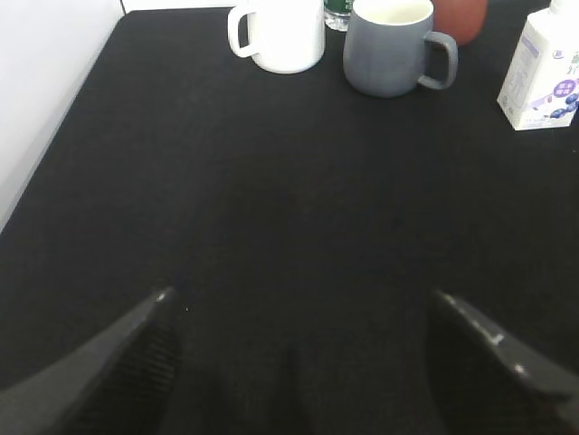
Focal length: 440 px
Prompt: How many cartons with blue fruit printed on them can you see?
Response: Just one

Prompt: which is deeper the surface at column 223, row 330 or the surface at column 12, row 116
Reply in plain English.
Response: Of the surface at column 223, row 330 and the surface at column 12, row 116, the more distant from the viewpoint is the surface at column 12, row 116.

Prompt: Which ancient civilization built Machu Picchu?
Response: The Inca

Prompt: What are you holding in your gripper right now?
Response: I'm not holding anything; there's nothing between my fingers.

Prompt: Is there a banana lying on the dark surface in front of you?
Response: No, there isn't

